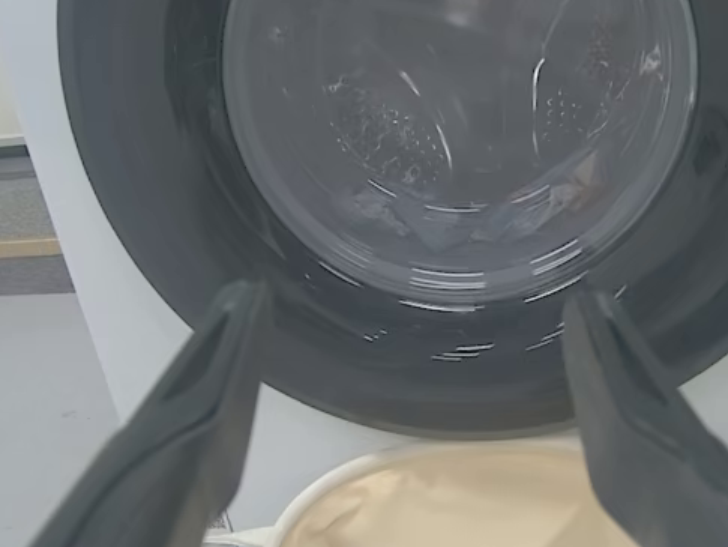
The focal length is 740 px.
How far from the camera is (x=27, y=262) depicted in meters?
1.326

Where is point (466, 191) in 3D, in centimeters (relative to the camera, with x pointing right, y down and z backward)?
(7.4, -5.7, -51.8)

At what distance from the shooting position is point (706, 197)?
0.429m

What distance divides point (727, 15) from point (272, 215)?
316 mm

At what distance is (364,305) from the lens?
1.711ft

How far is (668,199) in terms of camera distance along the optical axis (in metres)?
0.450

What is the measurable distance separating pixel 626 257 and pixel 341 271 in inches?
7.79

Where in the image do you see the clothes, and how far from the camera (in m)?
(473,221), 0.527 m

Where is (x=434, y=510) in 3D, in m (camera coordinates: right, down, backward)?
(0.057, 0.183, -0.578)

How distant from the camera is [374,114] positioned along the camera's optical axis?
1.635 ft

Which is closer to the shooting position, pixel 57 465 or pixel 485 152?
pixel 485 152

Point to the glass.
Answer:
[458, 63]

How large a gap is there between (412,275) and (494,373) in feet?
0.300

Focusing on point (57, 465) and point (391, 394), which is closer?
point (391, 394)

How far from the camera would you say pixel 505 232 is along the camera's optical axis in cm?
52.3

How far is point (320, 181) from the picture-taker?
1.721ft

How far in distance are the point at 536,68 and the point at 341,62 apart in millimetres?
127

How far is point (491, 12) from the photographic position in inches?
17.43
